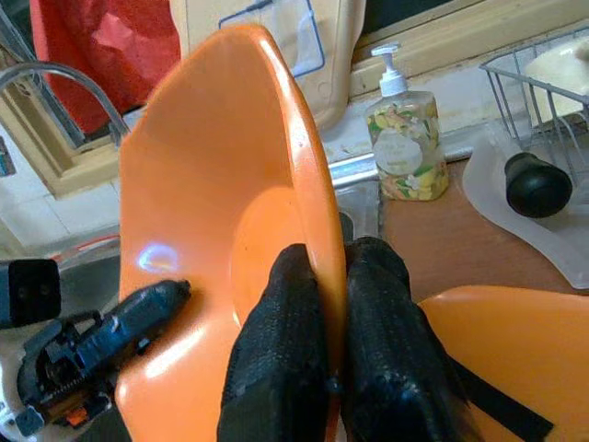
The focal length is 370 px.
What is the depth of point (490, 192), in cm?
38.0
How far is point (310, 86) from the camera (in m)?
0.537
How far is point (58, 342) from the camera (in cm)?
21.9
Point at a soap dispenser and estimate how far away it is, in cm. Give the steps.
Location: (405, 152)
Edge pixels: (390, 45), (416, 200)
Span in the image = sqrt((416 - 390)**2 + (200 - 45)**2) = 157 px
Real span ~ 18.1 cm
Depth = focal length * real span / span in the image = 370 * 18.1 / 157 = 42.7 cm
